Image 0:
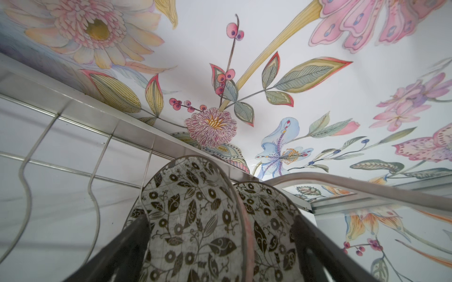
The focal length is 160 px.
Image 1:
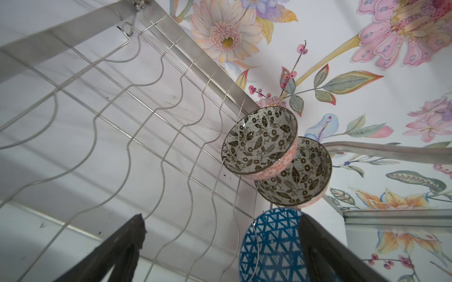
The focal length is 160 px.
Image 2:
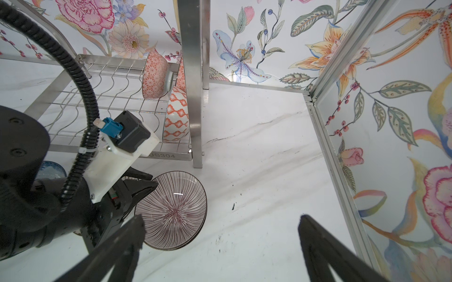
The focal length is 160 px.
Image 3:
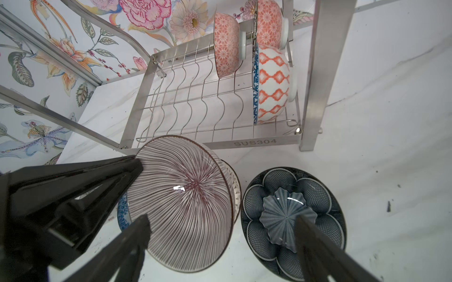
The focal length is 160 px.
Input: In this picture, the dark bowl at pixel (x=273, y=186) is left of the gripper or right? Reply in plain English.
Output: The side of the gripper that the dark bowl at pixel (x=273, y=186) is on is the right.
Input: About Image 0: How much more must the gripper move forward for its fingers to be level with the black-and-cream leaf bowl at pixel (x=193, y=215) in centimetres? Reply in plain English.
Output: Ignoring sideways offset, the black-and-cream leaf bowl at pixel (x=193, y=215) is ahead of the fingertips along the gripper's axis by 4.1 cm.
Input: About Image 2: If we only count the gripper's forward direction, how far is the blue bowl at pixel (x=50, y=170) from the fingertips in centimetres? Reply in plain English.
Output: The blue bowl at pixel (x=50, y=170) lies ahead of the gripper tips, along the gripper axis, by 18.4 cm.
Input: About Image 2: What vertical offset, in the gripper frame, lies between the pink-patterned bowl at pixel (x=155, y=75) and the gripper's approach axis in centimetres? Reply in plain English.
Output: In the wrist view, the vertical jog that puts the tool tip in line with the pink-patterned bowl at pixel (x=155, y=75) is 3.4 cm up.
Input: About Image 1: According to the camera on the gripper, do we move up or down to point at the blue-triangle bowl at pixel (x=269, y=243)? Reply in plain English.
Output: Aiming the end effector at the blue-triangle bowl at pixel (x=269, y=243) requires, in the camera image, a move down.
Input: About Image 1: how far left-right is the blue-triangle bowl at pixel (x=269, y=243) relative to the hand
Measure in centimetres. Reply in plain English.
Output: Laterally, the blue-triangle bowl at pixel (x=269, y=243) lies away from the gripper tips by 6.8 cm to the right.
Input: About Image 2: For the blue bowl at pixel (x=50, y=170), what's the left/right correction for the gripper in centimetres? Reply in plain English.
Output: Centering the tool tip on the blue bowl at pixel (x=50, y=170) calls for a sideways translation of 32.6 cm to the left.
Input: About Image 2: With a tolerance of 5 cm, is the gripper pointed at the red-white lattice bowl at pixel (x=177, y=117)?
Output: Nope.
